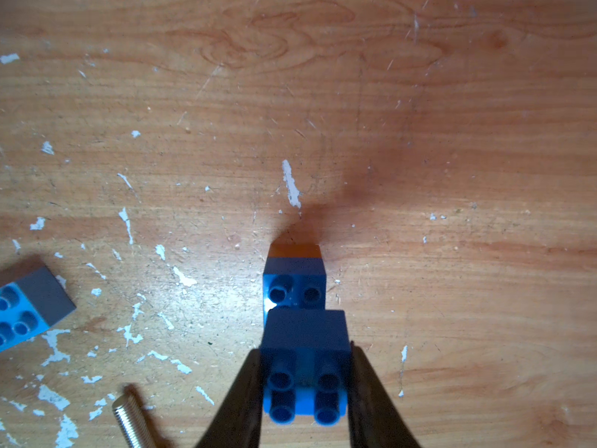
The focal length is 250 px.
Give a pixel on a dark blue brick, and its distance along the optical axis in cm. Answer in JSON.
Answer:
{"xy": [305, 333], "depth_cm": 8.9}

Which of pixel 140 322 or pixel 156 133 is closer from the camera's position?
pixel 156 133

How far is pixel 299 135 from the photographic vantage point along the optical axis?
0.14 meters

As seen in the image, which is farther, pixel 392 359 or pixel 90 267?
pixel 392 359

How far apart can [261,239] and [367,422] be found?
110 mm

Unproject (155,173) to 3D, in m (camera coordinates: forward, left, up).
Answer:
(0.149, 0.084, 0.028)

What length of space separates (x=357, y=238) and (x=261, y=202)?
6.4 cm

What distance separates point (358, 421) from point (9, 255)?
8.59 inches

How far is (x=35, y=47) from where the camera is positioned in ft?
0.43

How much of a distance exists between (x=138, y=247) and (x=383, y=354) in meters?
0.18

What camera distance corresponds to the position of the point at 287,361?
8.4 centimetres

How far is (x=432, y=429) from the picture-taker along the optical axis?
0.662 feet

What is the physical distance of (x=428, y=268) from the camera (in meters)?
0.17

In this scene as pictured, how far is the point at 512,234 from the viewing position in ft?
0.53

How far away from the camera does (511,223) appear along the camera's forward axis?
0.521ft

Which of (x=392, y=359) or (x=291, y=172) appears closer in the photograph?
(x=291, y=172)

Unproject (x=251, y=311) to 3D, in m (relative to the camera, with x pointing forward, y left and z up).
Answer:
(0.173, 0.032, -0.055)

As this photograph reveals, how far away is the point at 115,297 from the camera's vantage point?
169 millimetres
